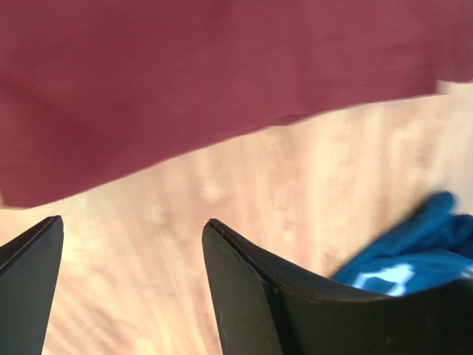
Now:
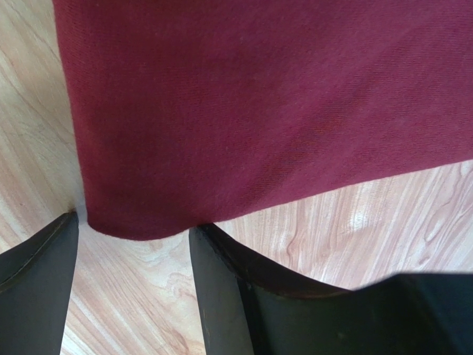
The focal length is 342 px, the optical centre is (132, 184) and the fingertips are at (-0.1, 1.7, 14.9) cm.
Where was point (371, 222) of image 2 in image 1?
[223, 194]
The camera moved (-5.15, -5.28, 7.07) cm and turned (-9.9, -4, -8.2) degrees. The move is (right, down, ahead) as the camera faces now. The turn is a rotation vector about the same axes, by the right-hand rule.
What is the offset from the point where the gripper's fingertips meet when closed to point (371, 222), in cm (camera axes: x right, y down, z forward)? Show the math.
Same point in image 1: (223, 194)
Lens distortion: small
Without the rotation = (223, 194) rotated by (9.9, 4, 8.2) degrees = (252, 149)
Parallax in x = 252 − 371 = -119 px
Pixels from centre = 252 − 132 = 120 px
Depth = (focal length × move right − pixels from centre × move ahead) ÷ parallax = (342 × (-5.15) − 120 × 7.07) ÷ (-119) = (-1761.3 − 848.4) ÷ (-119) = -2609.7 ÷ (-119) = 21.9 cm
Right of the camera ≈ 15.5 cm
Down from the camera ≈ 2.4 cm
Offset = (right, down, depth) − fingertips = (15.5, 2.4, 21.9) − (-0.1, 1.7, 14.9) = (15.6, 0.7, 7.0) cm
Between the fingers? no
